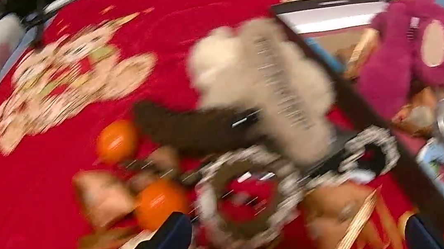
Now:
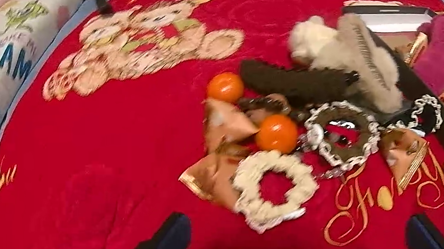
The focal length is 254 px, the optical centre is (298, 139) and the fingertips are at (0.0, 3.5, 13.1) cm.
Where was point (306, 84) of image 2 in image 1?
[193, 133]
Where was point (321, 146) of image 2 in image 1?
[214, 221]
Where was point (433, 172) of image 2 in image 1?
[382, 235]
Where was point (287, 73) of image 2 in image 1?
[172, 119]
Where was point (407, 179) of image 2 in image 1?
out of view
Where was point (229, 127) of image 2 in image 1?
[99, 209]
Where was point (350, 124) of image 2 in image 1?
[269, 174]
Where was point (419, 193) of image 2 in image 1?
out of view
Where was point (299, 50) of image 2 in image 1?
[196, 80]
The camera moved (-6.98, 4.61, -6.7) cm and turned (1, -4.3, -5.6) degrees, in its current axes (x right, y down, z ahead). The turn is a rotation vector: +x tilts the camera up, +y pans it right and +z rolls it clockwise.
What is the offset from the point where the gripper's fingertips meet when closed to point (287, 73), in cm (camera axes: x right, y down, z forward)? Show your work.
Same point in image 1: (172, 119)
Lens distortion: too large to triangulate
Estimated depth ≈ 25.2 cm
Right of the camera ≈ -1.1 cm
Down from the camera ≈ -6.7 cm
Offset = (right, down, depth) − fingertips = (-1.1, -6.7, 25.2) − (0.0, 3.5, 13.1) = (-1.1, -10.2, 12.1) cm
If I closed now, would that point be between the fingertips? no
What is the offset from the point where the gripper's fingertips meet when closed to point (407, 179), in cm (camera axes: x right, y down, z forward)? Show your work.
Same point in image 1: out of view, so can't triangulate
Estimated depth ≈ 22.3 cm
Right of the camera ≈ 10.4 cm
Down from the camera ≈ 3.8 cm
Offset = (right, down, depth) − fingertips = (10.4, 3.8, 22.3) − (0.0, 3.5, 13.1) = (10.4, 0.3, 9.2) cm
If I closed now, would that point be between the fingertips? no
